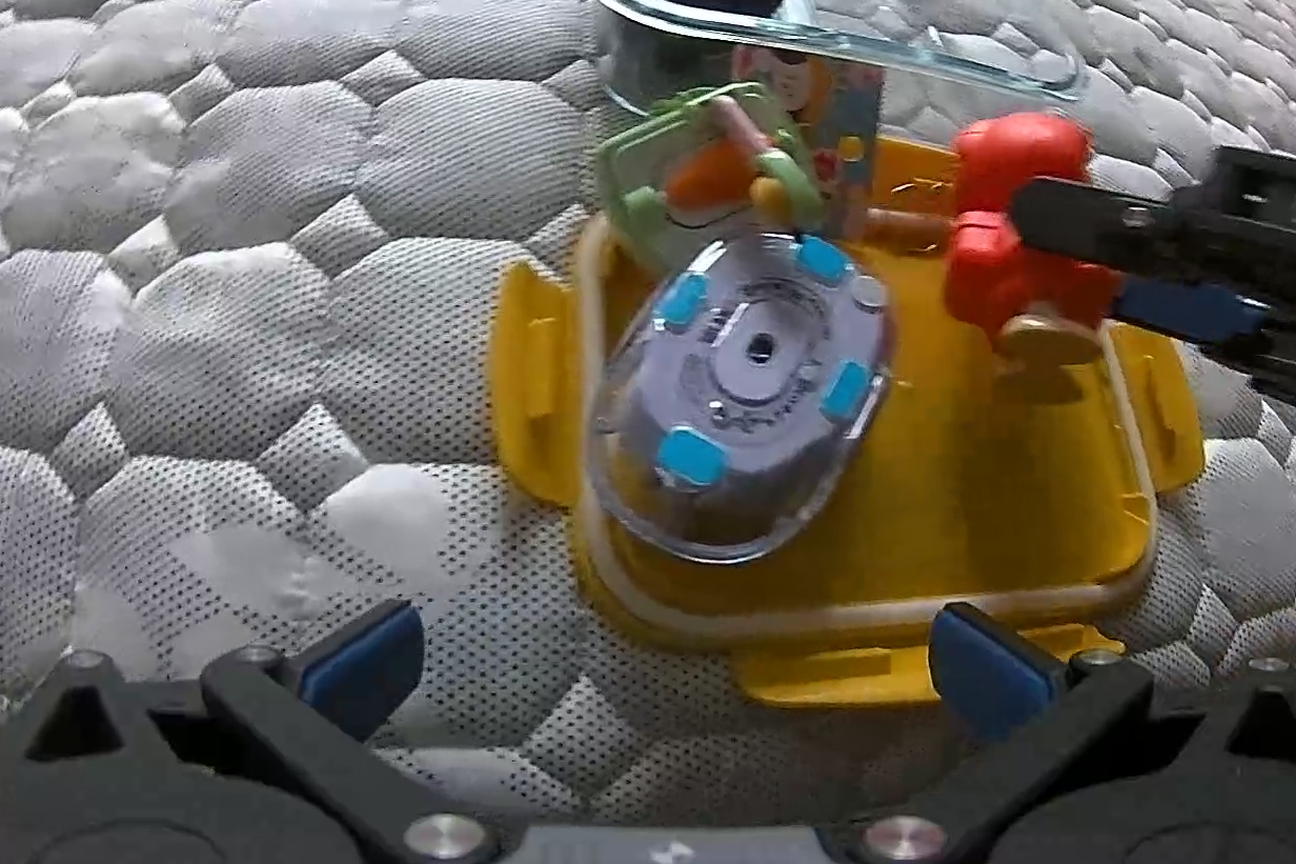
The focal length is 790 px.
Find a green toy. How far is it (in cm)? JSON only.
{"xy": [705, 168], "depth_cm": 19.5}
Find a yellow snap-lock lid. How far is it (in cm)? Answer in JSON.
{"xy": [989, 495], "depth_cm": 21.4}
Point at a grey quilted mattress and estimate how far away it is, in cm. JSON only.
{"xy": [200, 189], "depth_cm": 20.8}
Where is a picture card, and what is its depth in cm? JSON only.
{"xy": [842, 126], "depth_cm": 22.6}
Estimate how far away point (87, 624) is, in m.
0.152
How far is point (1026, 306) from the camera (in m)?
0.181
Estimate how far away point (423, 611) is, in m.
0.173
